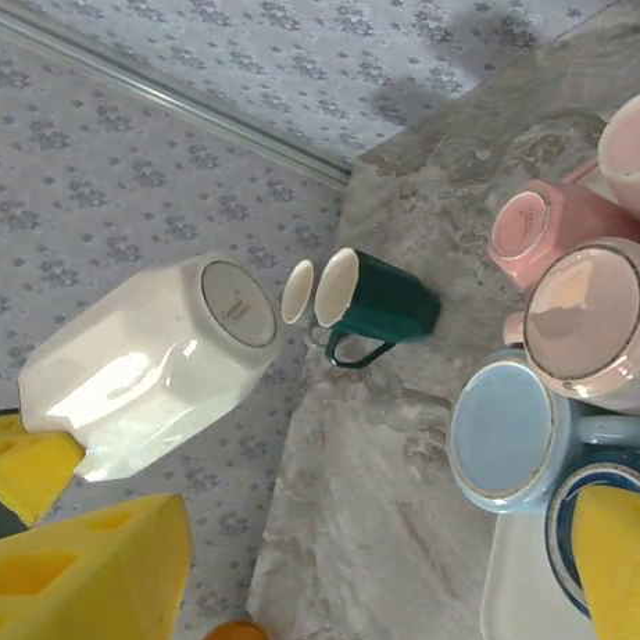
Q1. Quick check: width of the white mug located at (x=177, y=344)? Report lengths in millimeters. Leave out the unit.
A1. 74

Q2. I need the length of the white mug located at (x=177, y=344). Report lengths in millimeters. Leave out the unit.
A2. 110

